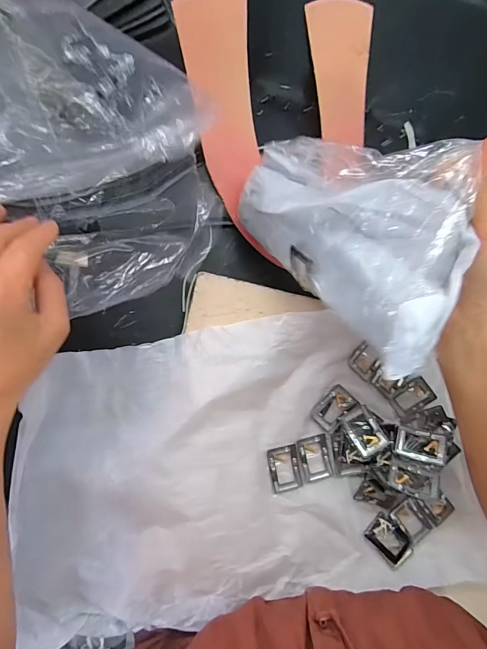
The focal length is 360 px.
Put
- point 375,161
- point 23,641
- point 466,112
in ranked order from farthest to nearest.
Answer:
point 466,112
point 23,641
point 375,161

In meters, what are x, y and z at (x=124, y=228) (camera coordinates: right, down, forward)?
(-0.108, -0.087, 0.340)

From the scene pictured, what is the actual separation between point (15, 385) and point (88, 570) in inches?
7.46

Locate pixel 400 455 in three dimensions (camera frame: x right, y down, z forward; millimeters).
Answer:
(145, 121, 321)

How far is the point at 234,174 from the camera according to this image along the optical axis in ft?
1.21

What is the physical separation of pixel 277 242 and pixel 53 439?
0.27m

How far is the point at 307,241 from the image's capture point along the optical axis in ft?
0.97

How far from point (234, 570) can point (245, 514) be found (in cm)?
4.6

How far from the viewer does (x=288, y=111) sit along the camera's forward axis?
0.42 m

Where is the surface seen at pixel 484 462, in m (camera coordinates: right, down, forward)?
(0.185, 0.107, 0.266)

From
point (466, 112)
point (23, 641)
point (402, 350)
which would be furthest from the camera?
point (466, 112)

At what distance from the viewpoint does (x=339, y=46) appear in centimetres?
38.4

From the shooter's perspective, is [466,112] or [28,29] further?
[466,112]

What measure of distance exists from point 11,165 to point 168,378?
0.21 metres

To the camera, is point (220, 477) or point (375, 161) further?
point (220, 477)

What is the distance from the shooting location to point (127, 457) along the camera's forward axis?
0.31 m

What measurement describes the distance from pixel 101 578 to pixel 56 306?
0.782ft

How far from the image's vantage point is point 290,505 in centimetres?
33.1

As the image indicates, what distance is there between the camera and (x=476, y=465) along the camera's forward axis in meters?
0.28

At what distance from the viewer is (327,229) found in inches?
10.88

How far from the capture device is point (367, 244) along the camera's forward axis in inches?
9.71

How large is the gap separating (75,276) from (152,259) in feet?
0.21

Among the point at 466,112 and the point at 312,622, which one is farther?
the point at 466,112
